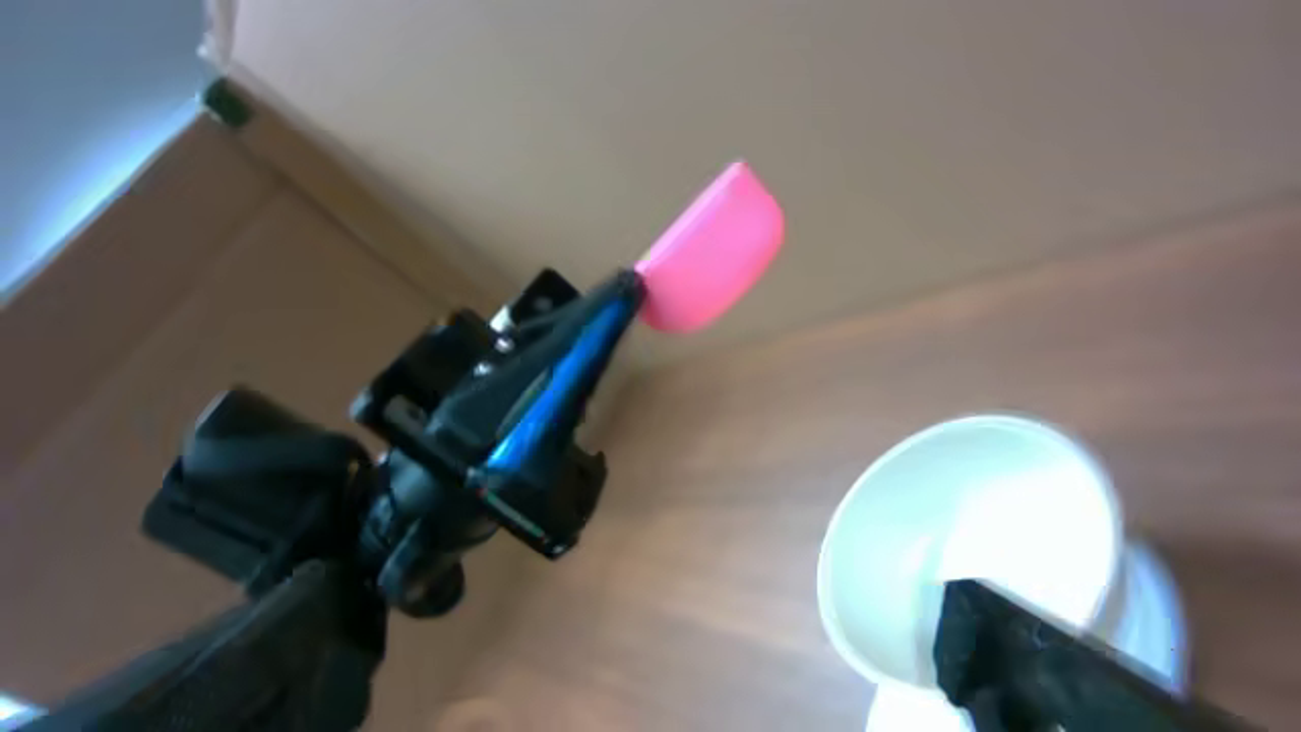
(1) What's the spatial distance between the cup located at (710, 249) and the bowl located at (976, 539), in millimeters? Return JSON.
Solution: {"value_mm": 311}
(2) What does the cup measure across, in millimeters? Return JSON.
Solution: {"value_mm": 37}
(3) How much distance separates the camera from the cup, in millimeters? Return JSON.
Solution: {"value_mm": 242}
